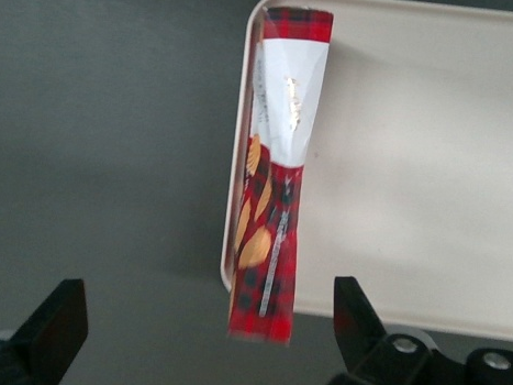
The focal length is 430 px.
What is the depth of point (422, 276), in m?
0.364
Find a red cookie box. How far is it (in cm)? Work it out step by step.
Location: (276, 172)
Edge pixels: (252, 335), (295, 9)
Apparent span = sqrt((295 - 252)**2 + (335 - 9)**2) = 329 px
Real span ~ 20.4 cm
Depth = focal length * real span / apparent span = 430 * 20.4 / 329 = 26.7 cm
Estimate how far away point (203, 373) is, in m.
0.392
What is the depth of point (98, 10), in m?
0.349
